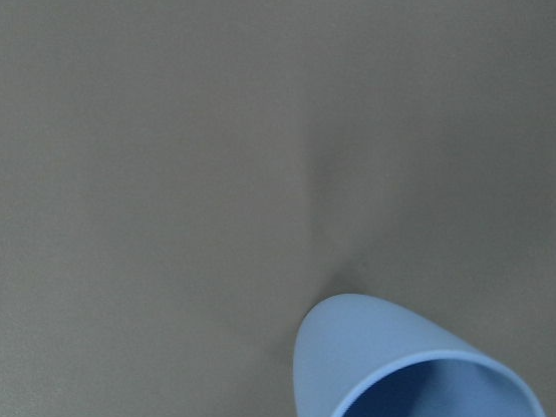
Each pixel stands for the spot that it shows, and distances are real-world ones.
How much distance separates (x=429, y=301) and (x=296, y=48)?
0.15 m

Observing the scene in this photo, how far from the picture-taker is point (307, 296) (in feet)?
0.79

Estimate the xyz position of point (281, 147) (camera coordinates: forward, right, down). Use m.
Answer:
(0.231, 0.002, -0.030)

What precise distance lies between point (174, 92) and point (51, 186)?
0.239 feet

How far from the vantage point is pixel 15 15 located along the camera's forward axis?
0.683 ft

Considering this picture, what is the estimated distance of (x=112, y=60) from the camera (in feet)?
0.71

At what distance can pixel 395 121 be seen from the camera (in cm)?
23.7

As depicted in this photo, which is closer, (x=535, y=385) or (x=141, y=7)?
(x=141, y=7)

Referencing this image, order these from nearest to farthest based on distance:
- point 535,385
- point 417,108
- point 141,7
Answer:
point 141,7 < point 417,108 < point 535,385

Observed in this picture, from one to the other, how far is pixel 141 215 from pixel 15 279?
0.07 metres

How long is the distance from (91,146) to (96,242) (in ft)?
0.15

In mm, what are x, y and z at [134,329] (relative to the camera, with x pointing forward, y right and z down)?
(232, -71, 60)

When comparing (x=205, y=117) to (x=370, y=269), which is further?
(x=370, y=269)

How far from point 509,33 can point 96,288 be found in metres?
0.24

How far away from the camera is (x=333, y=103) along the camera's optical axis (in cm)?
23.2

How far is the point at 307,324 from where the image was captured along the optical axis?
0.23 meters

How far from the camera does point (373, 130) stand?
0.774 ft

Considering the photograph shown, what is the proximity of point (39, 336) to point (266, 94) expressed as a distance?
16.2 cm

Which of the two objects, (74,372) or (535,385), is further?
(535,385)

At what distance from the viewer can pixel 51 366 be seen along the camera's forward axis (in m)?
0.23

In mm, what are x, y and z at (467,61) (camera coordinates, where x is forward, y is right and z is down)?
(238, 96, -75)

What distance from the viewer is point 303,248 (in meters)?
0.24

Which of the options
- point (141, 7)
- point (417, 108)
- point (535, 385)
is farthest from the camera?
point (535, 385)
